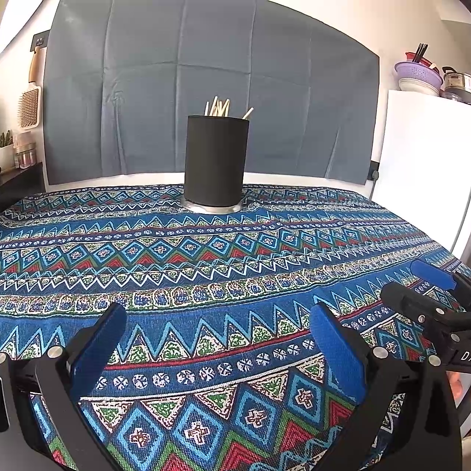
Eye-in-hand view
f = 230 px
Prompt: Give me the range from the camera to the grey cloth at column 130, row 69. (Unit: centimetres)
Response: ~42.8 cm

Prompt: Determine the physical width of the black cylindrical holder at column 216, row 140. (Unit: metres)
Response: ~0.101 m

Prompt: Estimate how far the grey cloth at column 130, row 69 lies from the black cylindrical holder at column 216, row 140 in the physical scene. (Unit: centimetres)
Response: ~37.4 cm

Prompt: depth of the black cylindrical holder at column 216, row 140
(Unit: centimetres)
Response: ~33.3 cm

